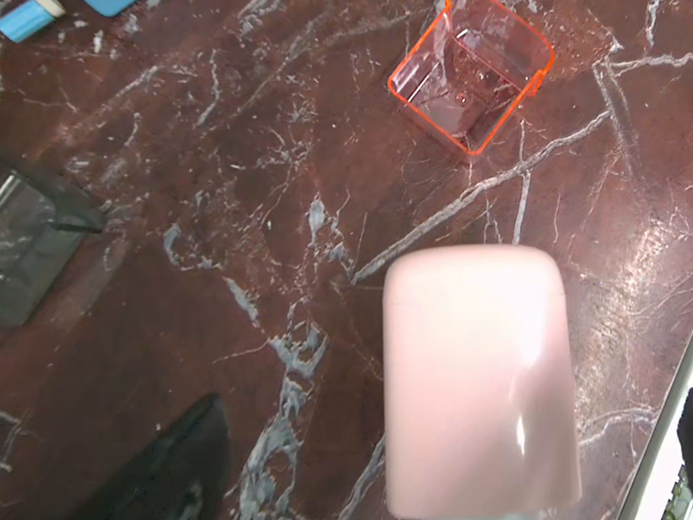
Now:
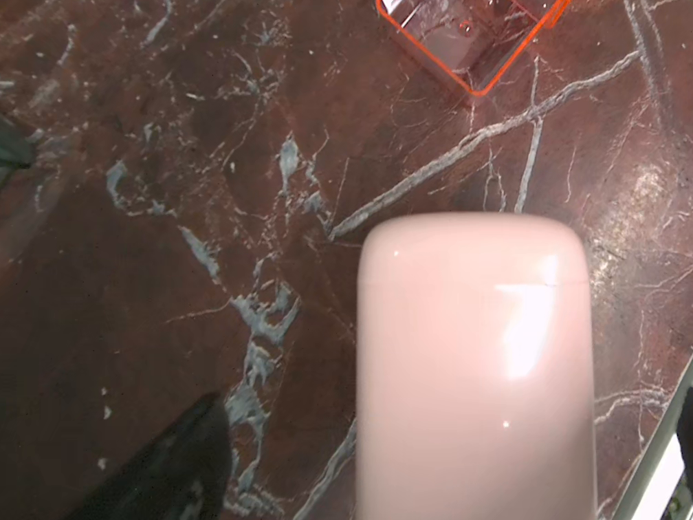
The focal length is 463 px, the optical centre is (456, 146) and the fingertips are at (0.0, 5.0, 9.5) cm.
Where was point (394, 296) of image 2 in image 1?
[411, 311]
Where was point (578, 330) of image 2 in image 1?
[558, 332]
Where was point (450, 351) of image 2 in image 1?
[458, 352]
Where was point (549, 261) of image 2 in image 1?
[537, 276]
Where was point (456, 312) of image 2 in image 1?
[462, 321]
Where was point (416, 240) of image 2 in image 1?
[427, 266]
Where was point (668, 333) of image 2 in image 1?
[652, 356]
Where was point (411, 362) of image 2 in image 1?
[427, 362]
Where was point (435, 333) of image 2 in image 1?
[445, 338]
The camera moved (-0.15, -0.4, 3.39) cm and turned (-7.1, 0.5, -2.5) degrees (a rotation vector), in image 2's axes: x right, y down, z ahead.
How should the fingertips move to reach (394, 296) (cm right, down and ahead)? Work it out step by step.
Match in image 1: (411, 311)
Lens distortion: small
Without the rotation = (411, 311) rotated by (7.1, -0.5, 2.5) degrees = (403, 247)
Shift in y = 247 - 296 = -49 px
Pixels from centre = 247 - 146 = 101 px
Depth = (focal length * move down - pixels from centre * move ahead) / shift = (463 * (-0.4) - 101 * 3.39) / (-49) = (-185.2 - 342.39) / (-49) = -527.59 / (-49) = 10.8 cm
Right of the camera ~ -1.5 cm
Down from the camera ~ 3.3 cm
Offset = (right, down, depth) - fingertips = (-1.5, 3.3, 10.8) - (0.0, 5.0, 9.5) = (-1.5, -1.7, 1.3) cm
Would the fingertips close on that exact spot? no
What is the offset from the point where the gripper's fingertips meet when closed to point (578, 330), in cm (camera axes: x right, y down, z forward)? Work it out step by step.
Match in image 1: (558, 332)
Lens distortion: small
Without the rotation = (558, 332) rotated by (7.1, -0.5, 2.5) degrees = (543, 272)
Shift in y = 272 - 330 = -58 px
Pixels from centre = 272 - 146 = 126 px
Depth = (focal length * move down - pixels from centre * move ahead) / shift = (463 * (-0.4) - 126 * 3.39) / (-58) = (-185.2 - 427.14) / (-58) = -612.34 / (-58) = 10.6 cm
Right of the camera ~ 2.8 cm
Down from the camera ~ 3.9 cm
Offset = (right, down, depth) - fingertips = (2.8, 3.9, 10.6) - (0.0, 5.0, 9.5) = (2.8, -1.1, 1.1) cm
Would the fingertips close on that exact spot? maybe
